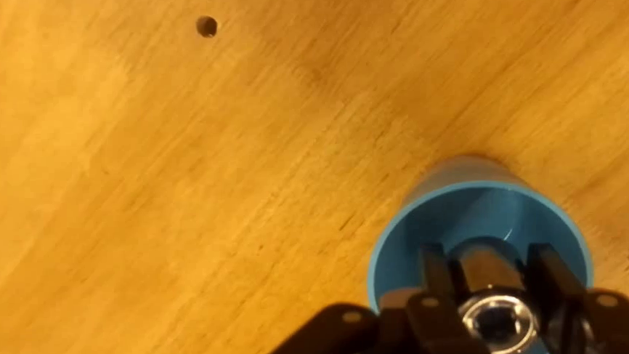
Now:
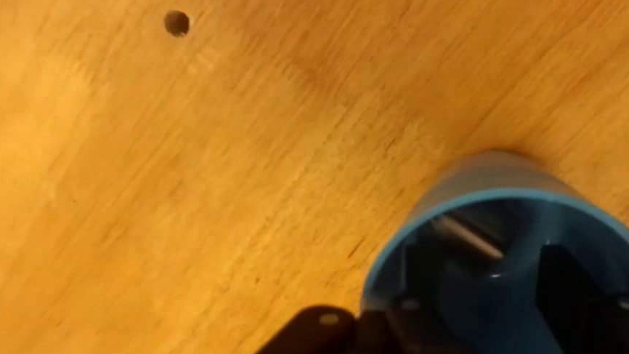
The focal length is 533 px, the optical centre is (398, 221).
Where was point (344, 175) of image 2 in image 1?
[339, 160]
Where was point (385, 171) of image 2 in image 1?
[373, 157]
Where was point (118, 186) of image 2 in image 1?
[145, 161]
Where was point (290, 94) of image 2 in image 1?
[297, 90]
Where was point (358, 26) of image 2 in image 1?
[357, 37]
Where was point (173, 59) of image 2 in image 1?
[201, 56]
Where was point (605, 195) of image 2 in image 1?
[553, 186]
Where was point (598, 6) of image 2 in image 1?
[550, 32]
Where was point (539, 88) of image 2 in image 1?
[501, 95]
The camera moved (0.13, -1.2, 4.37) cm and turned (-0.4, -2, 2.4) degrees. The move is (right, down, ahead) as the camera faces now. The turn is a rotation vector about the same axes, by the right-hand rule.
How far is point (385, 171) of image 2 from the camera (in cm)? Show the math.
In image 1: (373, 157)
Lens distortion: small
With the camera's turn undone = (373, 157) rotated by (0.4, 2, -2.4) degrees = (389, 154)
Shift in y = 154 - 171 = -17 px
Pixels from centre = 154 - 221 = -67 px
Depth = (focal length × move down - pixels from centre × move ahead) / shift = (533 × (-1.2) - (-67) × 4.37) / (-17) = (-639.6 - (-292.79)) / (-17) = -346.81 / (-17) = 20.4 cm
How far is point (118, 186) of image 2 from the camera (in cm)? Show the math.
In image 1: (145, 161)
Lens distortion: small
With the camera's turn undone = (145, 161) rotated by (0.4, 2, -2.4) degrees = (165, 168)
Shift in x = 165 - 118 = 47 px
Pixels from centre = 165 - 398 = -233 px
Depth = (focal length × move right - pixels from centre × move ahead) / shift = (533 × 0.13 - (-233) × 4.37) / 47 = (69.29 - (-1018.21)) / 47 = 1087.5 / 47 = 23.1 cm
